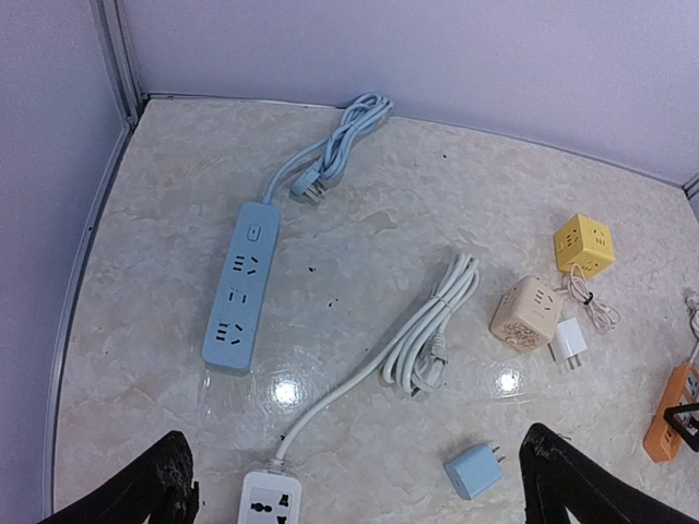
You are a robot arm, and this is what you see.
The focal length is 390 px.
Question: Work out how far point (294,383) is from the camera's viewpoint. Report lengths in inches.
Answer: Maybe 13.7 in.

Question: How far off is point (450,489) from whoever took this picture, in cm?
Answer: It's 32.2 cm away.

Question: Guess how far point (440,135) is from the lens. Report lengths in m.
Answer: Depth: 0.538 m.

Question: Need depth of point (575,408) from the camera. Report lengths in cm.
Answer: 38.1 cm from the camera.

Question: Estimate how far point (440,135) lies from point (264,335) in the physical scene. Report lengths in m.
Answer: Just about 0.379 m.

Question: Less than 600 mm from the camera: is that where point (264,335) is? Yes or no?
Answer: yes

